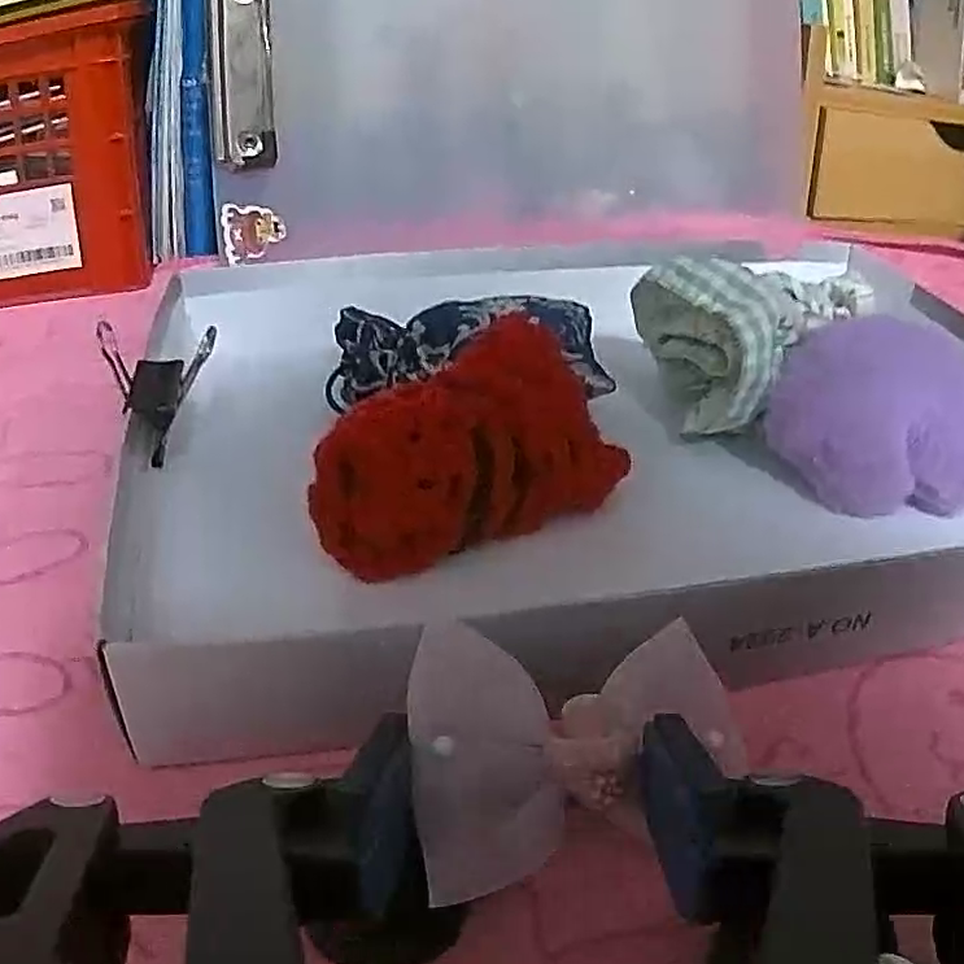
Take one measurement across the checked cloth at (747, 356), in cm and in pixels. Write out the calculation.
Physical span ~ 5.5 cm
Opposite edges: (745, 430), (751, 262)
Apparent span = sqrt((751 - 745)**2 + (430 - 262)**2) = 168 px
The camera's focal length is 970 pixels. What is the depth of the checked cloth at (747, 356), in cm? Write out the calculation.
Distance from the camera = focal length * physical span / apparent span = 970 * 5.5 / 168 = 31.8 cm
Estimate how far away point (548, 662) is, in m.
0.201
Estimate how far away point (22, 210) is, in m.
0.413
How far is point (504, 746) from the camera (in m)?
0.152
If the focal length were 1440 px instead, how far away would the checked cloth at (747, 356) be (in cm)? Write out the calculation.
Distance from the camera = focal length * physical span / apparent span = 1440 * 5.5 / 168 = 47.1 cm
